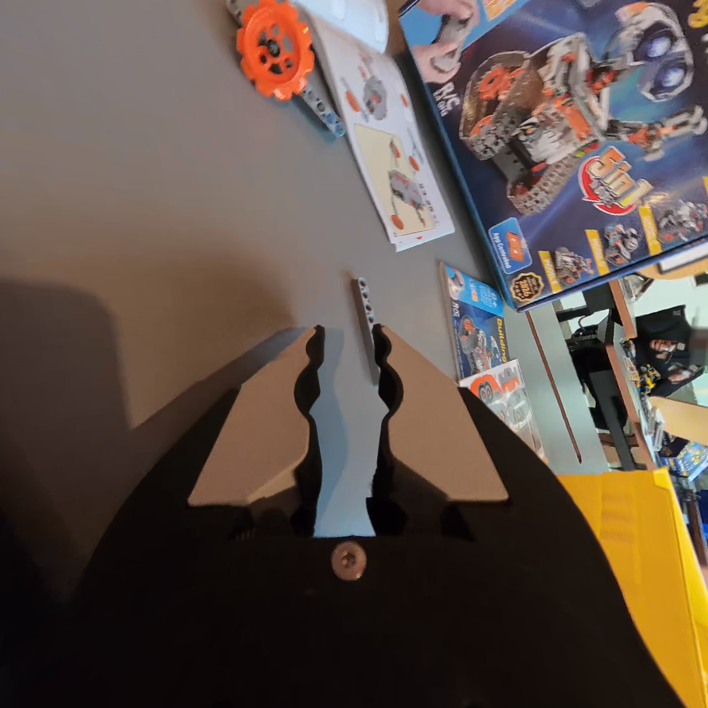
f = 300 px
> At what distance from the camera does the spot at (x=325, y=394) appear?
0.16 metres
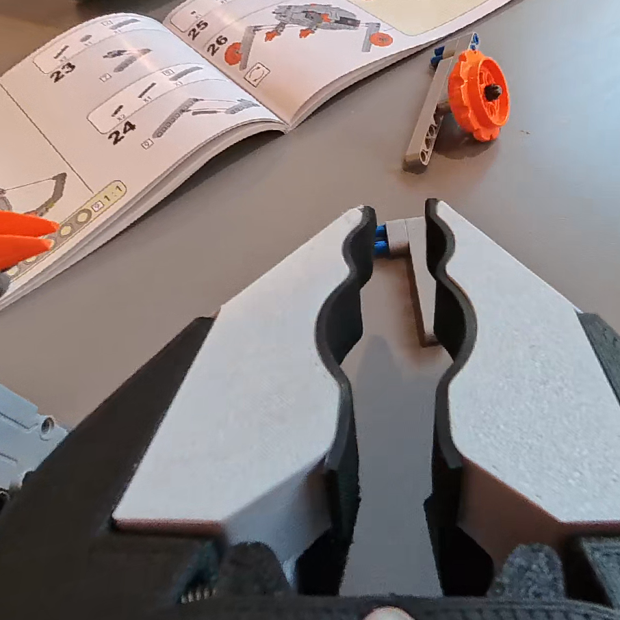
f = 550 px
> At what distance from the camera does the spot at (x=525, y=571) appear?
0.06 metres
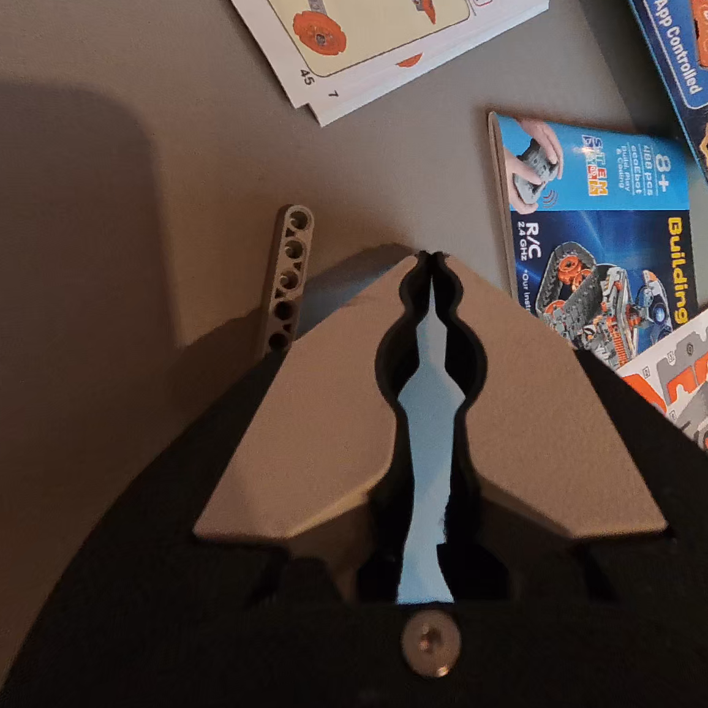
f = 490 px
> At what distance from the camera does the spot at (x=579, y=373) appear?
0.09 metres
